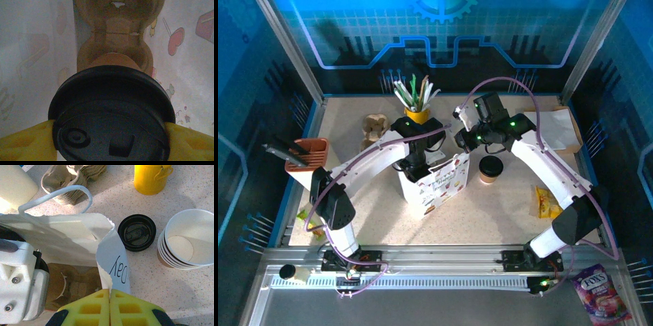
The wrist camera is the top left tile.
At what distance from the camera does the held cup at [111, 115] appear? 6.7 cm.
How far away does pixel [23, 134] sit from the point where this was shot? 7.3 cm.
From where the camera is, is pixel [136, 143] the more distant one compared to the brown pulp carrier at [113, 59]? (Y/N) N.
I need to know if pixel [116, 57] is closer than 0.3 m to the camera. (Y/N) Y.
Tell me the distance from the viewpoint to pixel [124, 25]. 18.1 cm.
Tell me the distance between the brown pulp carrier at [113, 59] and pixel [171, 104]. 6.9 cm.
